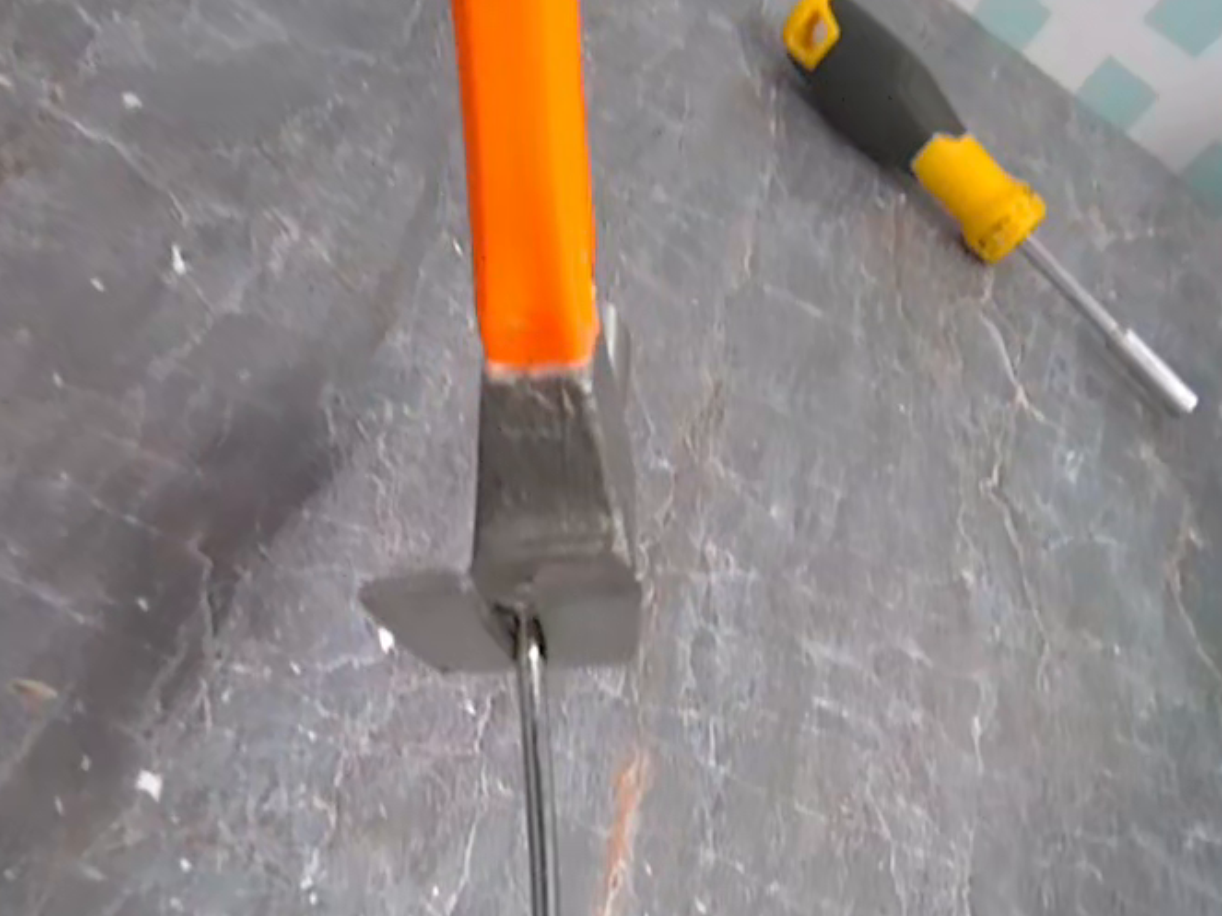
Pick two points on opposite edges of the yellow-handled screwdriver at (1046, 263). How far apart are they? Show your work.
Actual span ~ 18.3 cm
Opposite edges: (792, 9), (1193, 410)
Span in pixels = sqrt((1193 - 792)**2 + (410 - 9)**2) = 567 px
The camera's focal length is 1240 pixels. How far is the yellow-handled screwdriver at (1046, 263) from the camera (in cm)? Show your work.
Distance from the camera = focal length * actual span / span in pixels = 1240 * 18.3 / 567 = 40.0 cm
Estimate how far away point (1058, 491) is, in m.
0.37
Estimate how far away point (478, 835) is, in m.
0.23
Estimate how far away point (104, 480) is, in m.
0.24
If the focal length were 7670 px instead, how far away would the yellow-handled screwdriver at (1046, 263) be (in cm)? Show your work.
Distance from the camera = focal length * actual span / span in pixels = 7670 * 18.3 / 567 = 247.6 cm
